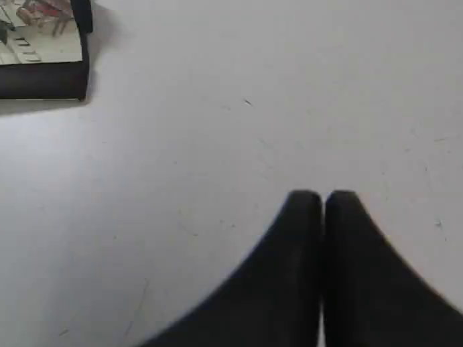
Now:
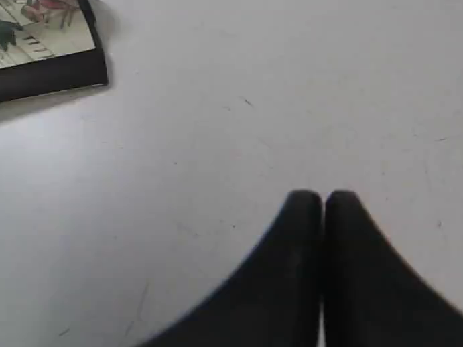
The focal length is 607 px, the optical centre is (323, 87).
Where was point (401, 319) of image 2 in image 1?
on the gripper
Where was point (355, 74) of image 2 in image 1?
[354, 73]
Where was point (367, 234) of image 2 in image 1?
on the gripper
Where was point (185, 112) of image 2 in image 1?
[184, 112]
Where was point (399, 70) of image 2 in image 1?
[398, 70]
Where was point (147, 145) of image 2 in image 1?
[145, 145]
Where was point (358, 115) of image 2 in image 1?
[357, 115]
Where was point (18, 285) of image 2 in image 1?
[15, 286]
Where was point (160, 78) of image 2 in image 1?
[158, 77]
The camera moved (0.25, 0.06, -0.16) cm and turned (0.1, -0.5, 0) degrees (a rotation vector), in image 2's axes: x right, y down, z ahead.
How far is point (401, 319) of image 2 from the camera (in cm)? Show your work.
Same point in image 1: it moves with the camera, so can't triangulate
Depth ≈ 7.0 cm
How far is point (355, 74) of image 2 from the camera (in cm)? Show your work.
Same point in image 1: (354, 73)
Lens distortion: small
Without the rotation = (354, 73) rotated by (-0.1, 0.5, 0) degrees = (359, 74)
Shift in x = 359 - 355 = 4 px, too small to triangulate
Depth ≈ 40.8 cm
